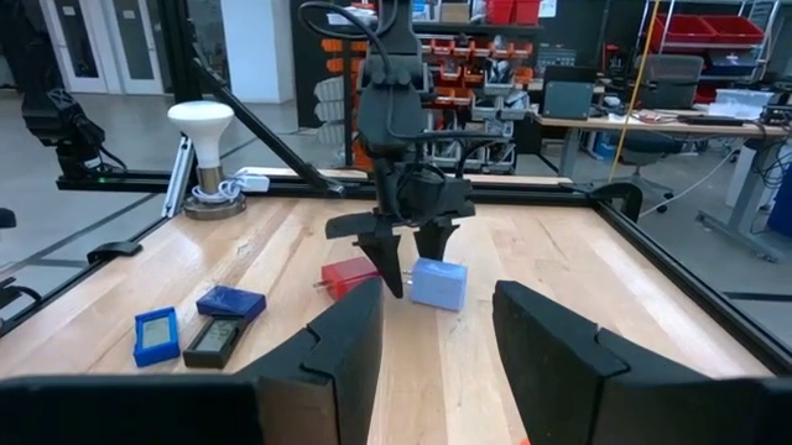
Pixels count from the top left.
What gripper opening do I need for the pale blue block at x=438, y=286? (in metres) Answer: about 0.058 m
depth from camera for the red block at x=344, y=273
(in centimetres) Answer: about 45.2 cm
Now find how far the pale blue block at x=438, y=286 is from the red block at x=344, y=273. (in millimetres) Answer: about 106 mm
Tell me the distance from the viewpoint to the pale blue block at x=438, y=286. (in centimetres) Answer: about 43.3 cm
